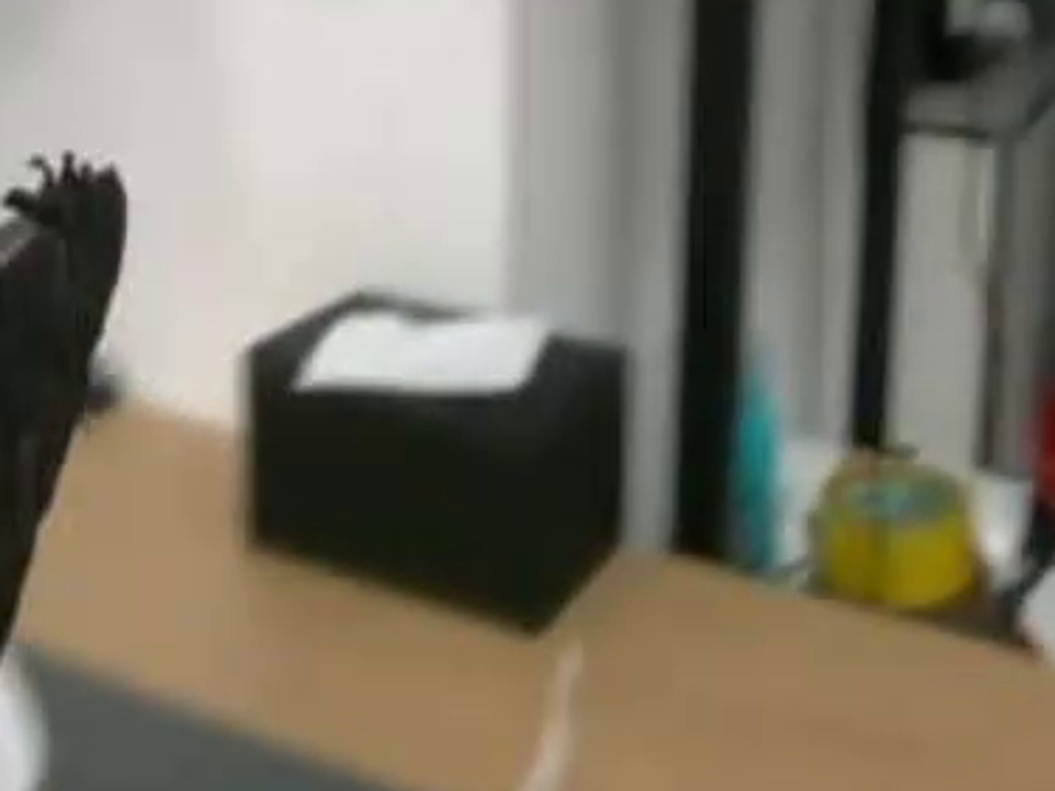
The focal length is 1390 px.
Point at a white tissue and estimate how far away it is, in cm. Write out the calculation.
Position in the image: (372, 353)
Endpoints: (314, 349), (539, 356)
Apparent size = sqrt((539 - 314)^2 + (356 - 349)^2) = 225 px
True size: about 13.4 cm
Depth = focal length * true size / apparent size = 1390 * 13.4 / 225 = 82.8 cm
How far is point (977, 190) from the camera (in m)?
1.892
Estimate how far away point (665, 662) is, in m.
0.750
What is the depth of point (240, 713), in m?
0.693
